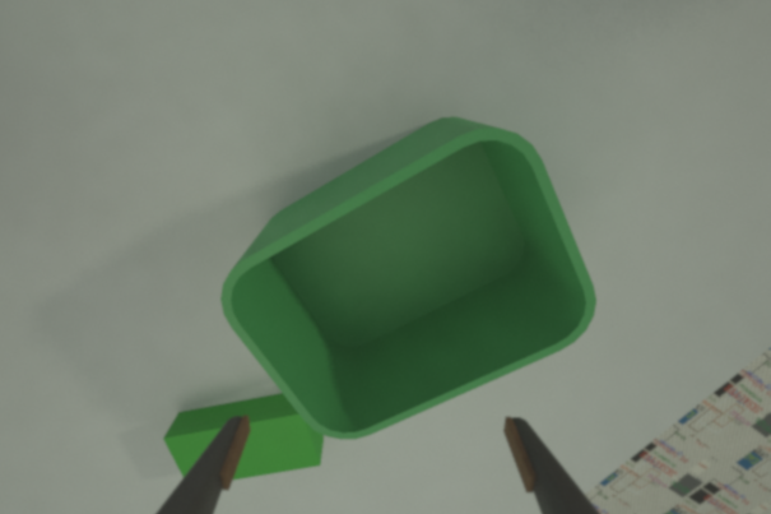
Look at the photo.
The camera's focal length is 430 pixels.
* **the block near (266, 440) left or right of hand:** left
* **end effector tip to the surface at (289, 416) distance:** 18.5 cm
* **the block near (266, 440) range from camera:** 29.6 cm
